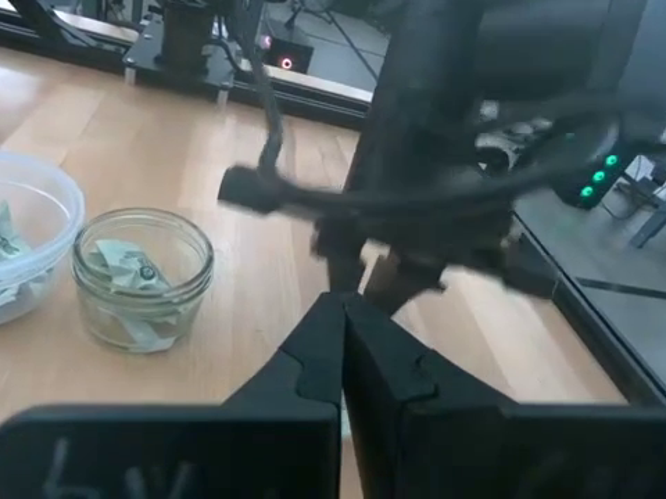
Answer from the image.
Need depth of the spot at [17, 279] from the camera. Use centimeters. 18.9
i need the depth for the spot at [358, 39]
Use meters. 4.112
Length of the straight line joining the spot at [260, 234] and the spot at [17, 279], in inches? 7.3
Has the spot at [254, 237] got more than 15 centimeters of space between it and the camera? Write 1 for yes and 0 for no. 1
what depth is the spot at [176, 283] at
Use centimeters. 23.6
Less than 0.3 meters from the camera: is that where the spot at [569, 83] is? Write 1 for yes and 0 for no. 1
